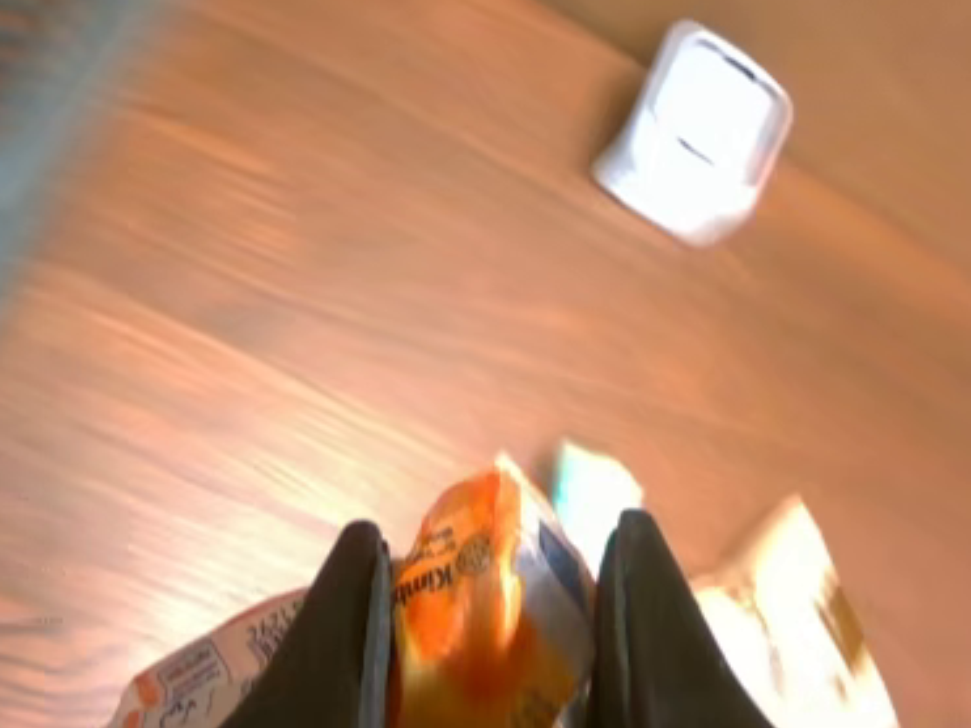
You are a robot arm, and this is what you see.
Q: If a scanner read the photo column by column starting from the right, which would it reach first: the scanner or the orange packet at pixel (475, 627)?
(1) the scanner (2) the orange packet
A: 1
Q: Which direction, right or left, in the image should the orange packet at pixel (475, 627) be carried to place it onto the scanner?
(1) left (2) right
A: 2
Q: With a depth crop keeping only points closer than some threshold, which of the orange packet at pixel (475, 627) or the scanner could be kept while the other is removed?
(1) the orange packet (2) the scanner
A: 1
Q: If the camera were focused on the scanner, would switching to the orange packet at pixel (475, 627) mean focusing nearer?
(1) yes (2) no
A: 1
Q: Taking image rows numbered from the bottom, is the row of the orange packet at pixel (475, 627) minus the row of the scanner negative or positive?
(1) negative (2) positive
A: 1
